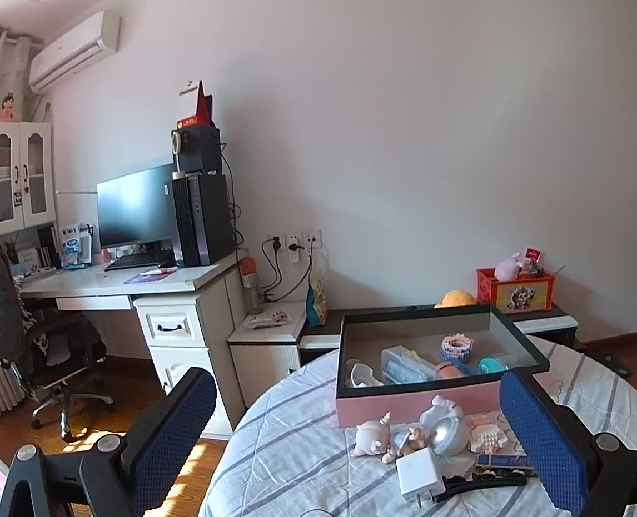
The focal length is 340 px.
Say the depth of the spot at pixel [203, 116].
4.4 feet

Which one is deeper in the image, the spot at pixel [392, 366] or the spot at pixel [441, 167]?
the spot at pixel [441, 167]

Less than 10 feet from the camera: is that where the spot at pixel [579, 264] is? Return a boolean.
true

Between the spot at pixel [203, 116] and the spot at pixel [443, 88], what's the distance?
3.6 feet

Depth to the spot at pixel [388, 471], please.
1.0 feet

